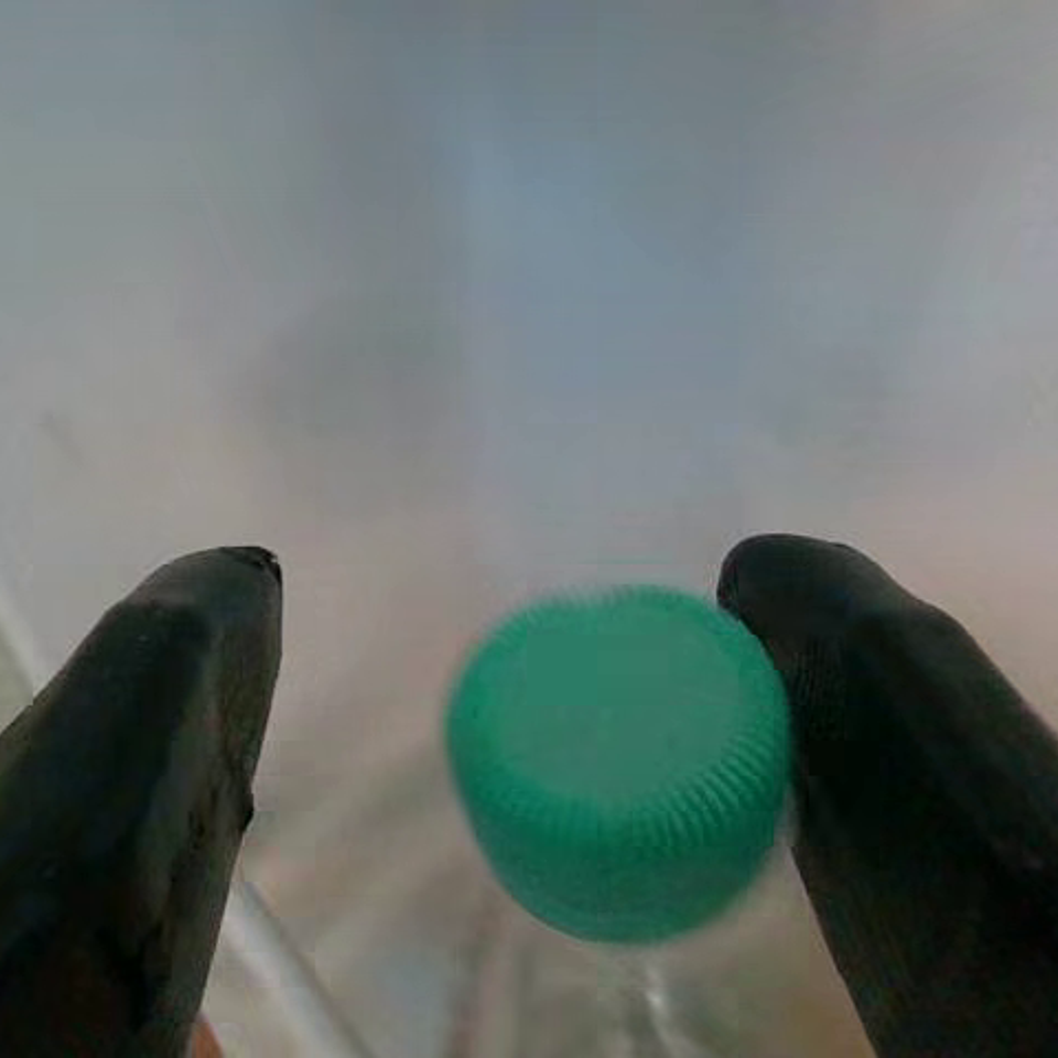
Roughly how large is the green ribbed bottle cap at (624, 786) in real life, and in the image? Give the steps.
True size ≈ 3.3 cm
Edge pixels: (598, 593), (646, 945)
Apparent size = √((646 - 598)² + (945 - 593)²) = 355 px
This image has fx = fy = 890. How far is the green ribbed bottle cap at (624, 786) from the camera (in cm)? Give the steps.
Distance from the camera = focal length · true size / apparent size = 890 · 3.3 / 355 = 8.3 cm
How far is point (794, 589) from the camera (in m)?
0.087
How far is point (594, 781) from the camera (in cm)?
7.7
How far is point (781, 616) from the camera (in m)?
0.087
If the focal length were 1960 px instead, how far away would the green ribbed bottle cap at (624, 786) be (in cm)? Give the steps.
Distance from the camera = focal length · true size / apparent size = 1960 · 3.3 / 355 = 18.2 cm
